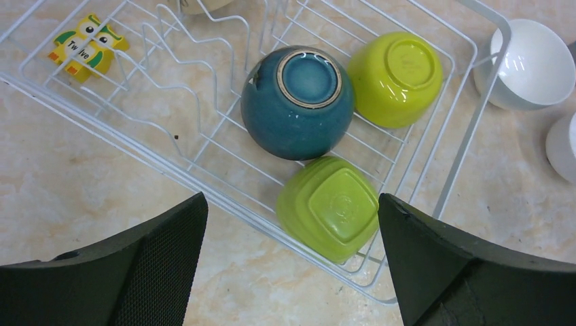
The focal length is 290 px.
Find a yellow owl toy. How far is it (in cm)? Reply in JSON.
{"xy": [85, 46], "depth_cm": 31.7}
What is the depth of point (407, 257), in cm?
11.2
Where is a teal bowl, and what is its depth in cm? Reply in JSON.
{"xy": [297, 102], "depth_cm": 26.0}
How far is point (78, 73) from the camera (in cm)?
31.3
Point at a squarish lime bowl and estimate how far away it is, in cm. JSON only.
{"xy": [329, 207], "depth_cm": 26.8}
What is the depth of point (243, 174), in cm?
33.4
